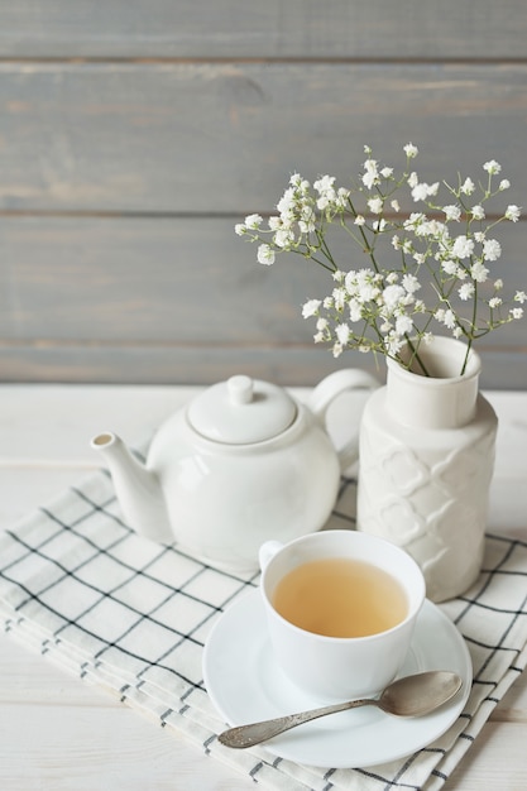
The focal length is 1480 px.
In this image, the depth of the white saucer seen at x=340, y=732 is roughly 83.7 centimeters.
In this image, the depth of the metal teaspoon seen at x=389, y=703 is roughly 84.6 centimeters.
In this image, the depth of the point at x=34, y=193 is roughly 116.3 centimeters.
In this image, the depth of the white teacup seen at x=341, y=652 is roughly 81.7 centimeters.
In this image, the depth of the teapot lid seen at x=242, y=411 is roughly 94.6 centimeters.
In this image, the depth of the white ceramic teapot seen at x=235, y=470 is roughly 93.4 centimeters.
